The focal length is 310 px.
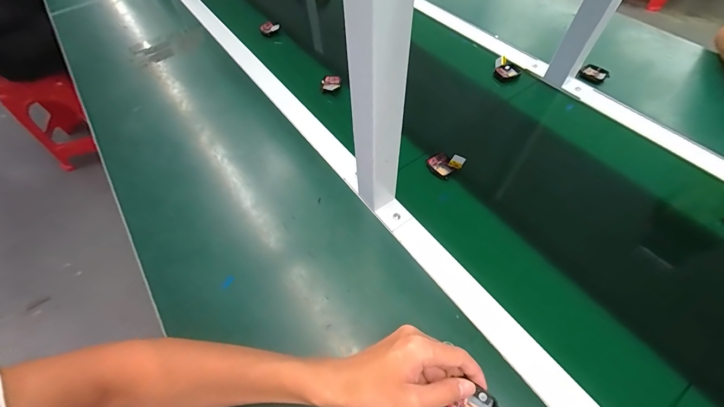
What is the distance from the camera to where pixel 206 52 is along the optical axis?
2.128ft

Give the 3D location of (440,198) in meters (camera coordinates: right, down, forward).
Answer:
(0.124, -0.008, 0.488)

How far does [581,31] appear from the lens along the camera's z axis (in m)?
0.501

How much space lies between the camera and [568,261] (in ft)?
2.705

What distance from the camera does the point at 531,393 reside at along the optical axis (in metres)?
0.324

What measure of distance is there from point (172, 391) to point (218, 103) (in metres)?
0.475

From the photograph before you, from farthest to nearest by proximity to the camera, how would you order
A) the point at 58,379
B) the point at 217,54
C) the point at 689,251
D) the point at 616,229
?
the point at 689,251
the point at 616,229
the point at 217,54
the point at 58,379

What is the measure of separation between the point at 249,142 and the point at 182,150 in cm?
10.8

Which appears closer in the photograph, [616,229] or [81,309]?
[616,229]

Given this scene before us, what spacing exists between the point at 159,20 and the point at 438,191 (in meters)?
1.040

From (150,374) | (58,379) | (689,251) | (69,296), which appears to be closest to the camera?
(58,379)

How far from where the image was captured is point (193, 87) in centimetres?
60.8

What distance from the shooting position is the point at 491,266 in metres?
0.477

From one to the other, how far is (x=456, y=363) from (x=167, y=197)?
451 mm

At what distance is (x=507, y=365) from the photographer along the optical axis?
0.337m

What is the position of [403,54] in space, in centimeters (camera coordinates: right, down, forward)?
(3.5, -12.7, 26.3)

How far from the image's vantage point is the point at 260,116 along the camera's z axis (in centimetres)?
58.5

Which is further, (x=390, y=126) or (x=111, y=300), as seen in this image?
(x=111, y=300)

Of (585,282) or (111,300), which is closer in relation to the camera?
(585,282)

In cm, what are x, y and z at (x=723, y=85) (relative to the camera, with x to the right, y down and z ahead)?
(69.9, -22.9, 60.0)

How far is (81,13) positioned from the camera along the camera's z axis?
2.570ft

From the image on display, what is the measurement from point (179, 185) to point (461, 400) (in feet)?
1.563
